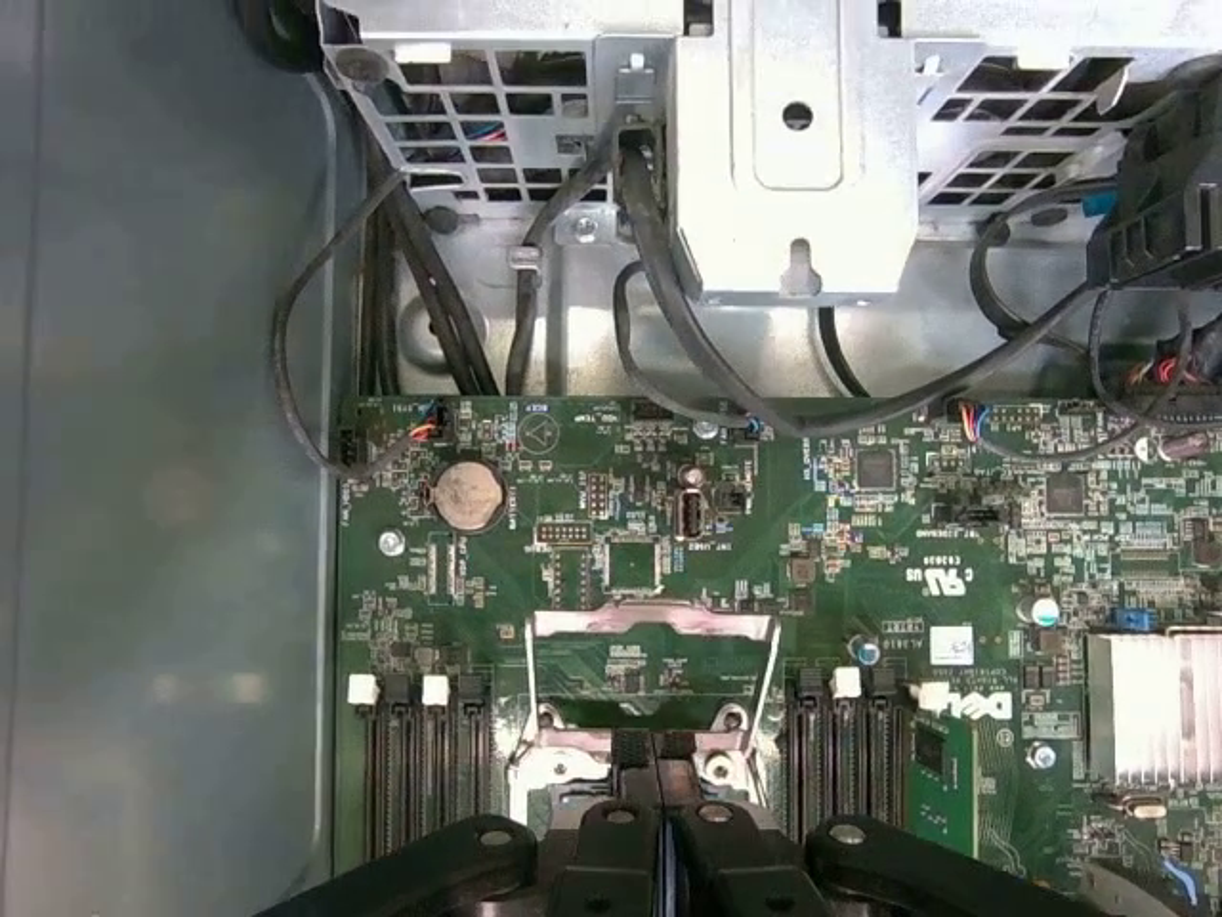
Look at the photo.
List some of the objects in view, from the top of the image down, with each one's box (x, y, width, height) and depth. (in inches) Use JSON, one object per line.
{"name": "black cable", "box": [506, 118, 113, 277], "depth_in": 8.1}
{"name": "black cable", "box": [619, 149, 469, 288], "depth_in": 6.6}
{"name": "black cable", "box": [271, 170, 141, 310], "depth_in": 7.5}
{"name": "black cable", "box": [968, 178, 149, 179], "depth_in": 8.8}
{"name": "black cable", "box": [388, 187, 112, 208], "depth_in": 9.3}
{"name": "black cable", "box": [369, 212, 32, 185], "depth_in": 9.6}
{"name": "black cable", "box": [355, 222, 27, 173], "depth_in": 9.5}
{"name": "black cable", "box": [976, 290, 217, 174], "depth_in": 8.6}
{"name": "black cable", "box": [1088, 302, 134, 130], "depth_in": 8.5}
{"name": "black cable", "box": [817, 306, 54, 91], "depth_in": 9.2}
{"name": "green motherboard", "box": [334, 397, 888, 501], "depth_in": 8.9}
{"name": "silver aluminum heatsink", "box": [1086, 630, 136, 155], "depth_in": 8.5}
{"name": "black memory slot", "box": [867, 699, 28, 124], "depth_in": 8.7}
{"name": "black memory slot", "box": [831, 699, 36, 117], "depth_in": 8.8}
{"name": "black memory slot", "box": [458, 703, 33, 115], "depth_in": 8.7}
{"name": "black memory slot", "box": [890, 705, 21, 122], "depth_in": 8.6}
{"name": "black memory slot", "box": [382, 707, 29, 147], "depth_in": 8.7}
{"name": "black memory slot", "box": [363, 711, 19, 151], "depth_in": 8.7}

